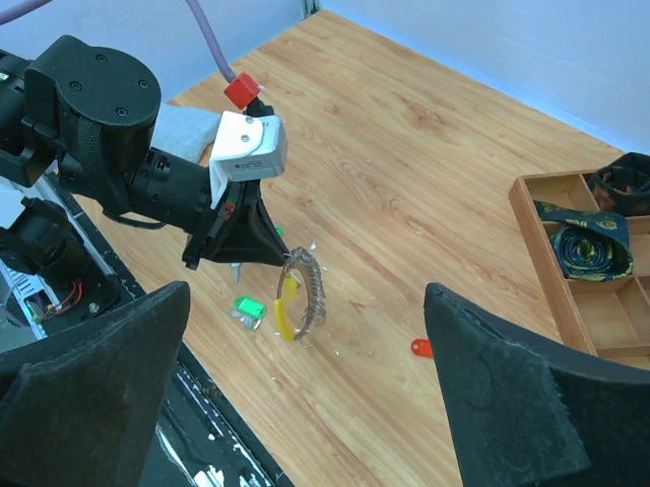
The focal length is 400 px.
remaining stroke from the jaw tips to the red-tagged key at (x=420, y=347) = 14 cm
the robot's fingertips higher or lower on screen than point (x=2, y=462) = Higher
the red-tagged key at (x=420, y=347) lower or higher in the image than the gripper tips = Lower
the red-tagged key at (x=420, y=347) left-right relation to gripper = Right
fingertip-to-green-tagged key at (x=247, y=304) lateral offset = Left by 10 cm
